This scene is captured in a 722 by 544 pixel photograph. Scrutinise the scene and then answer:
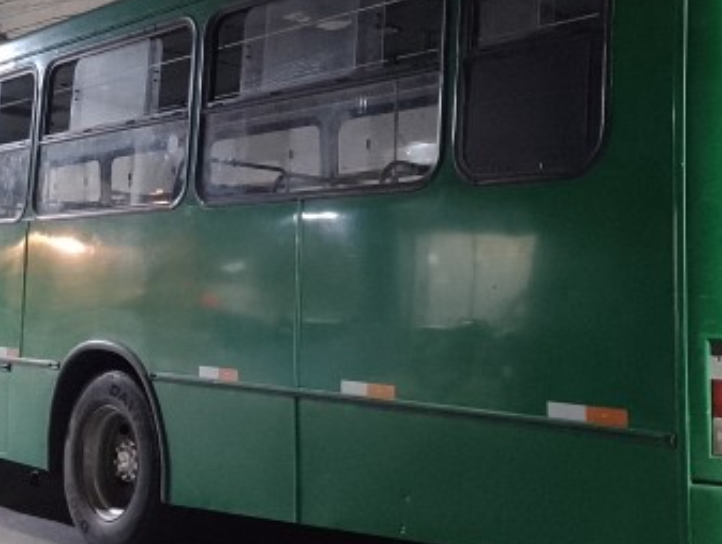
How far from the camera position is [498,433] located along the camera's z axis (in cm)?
362

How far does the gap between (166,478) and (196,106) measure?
76.1 inches

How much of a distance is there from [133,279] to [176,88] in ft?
3.51

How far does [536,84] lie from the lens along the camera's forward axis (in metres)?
3.61

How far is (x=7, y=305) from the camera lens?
6.47 meters

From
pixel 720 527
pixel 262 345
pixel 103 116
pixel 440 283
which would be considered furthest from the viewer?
pixel 103 116

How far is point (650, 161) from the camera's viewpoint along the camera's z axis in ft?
10.6

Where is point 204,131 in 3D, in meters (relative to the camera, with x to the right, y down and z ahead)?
(-0.80, -0.72, 5.07)

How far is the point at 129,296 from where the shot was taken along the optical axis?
5.51m

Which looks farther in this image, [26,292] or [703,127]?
[26,292]

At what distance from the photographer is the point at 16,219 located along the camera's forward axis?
6.45m

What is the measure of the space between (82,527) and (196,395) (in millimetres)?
1425

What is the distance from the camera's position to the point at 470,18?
3.83 m

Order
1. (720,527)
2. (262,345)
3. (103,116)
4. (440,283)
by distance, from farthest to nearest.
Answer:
(103,116) > (262,345) > (440,283) > (720,527)

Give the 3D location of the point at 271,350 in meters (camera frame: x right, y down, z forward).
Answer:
(-0.41, 0.36, 4.61)

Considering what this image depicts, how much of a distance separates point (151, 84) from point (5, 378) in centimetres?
226

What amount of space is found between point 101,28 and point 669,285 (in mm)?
3988

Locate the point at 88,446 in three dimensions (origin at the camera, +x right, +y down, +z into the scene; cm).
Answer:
(-157, 101, 585)

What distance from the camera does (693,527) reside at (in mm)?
3130

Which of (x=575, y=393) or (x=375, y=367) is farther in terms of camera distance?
(x=375, y=367)

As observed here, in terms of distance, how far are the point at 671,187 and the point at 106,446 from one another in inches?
152

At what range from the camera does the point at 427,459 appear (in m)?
3.87
